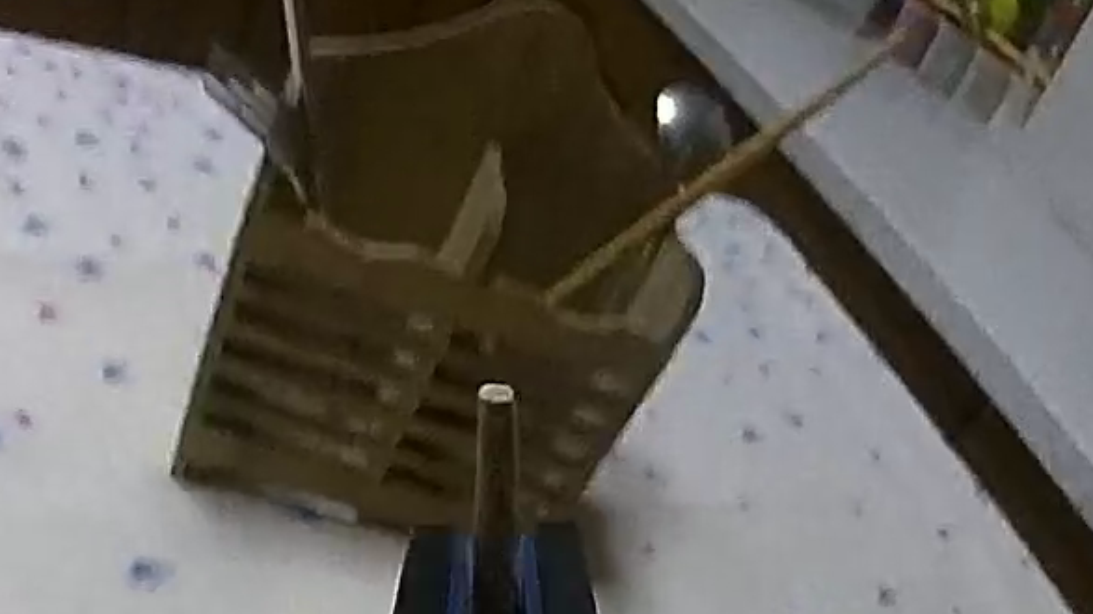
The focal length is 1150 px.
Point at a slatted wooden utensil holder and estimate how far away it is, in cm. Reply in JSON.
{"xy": [468, 149], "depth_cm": 39.9}
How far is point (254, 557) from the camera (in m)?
0.375
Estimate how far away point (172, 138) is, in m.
0.579
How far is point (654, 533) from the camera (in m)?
0.471
